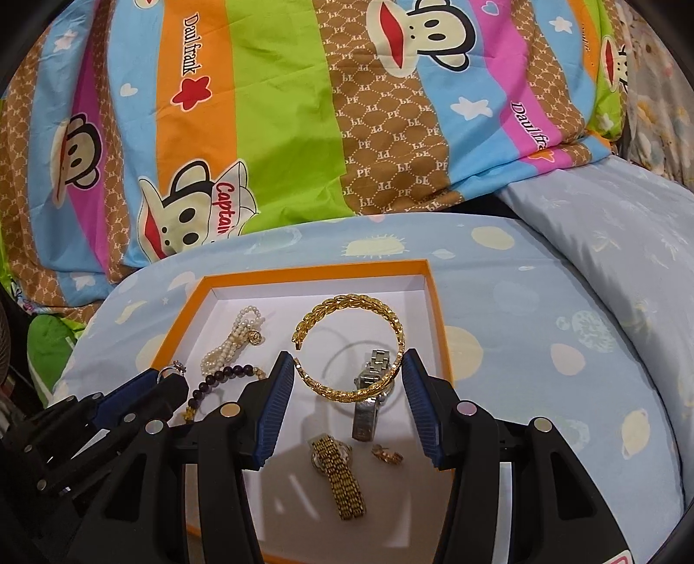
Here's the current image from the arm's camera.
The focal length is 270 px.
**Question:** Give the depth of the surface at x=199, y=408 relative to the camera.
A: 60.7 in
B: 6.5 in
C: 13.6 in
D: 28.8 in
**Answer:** B

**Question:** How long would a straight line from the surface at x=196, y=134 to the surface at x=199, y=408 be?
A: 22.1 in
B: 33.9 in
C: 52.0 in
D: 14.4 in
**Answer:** D

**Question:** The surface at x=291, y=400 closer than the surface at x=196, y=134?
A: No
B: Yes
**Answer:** B

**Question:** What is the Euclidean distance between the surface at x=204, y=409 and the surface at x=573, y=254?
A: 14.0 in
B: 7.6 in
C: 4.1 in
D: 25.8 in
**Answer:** A

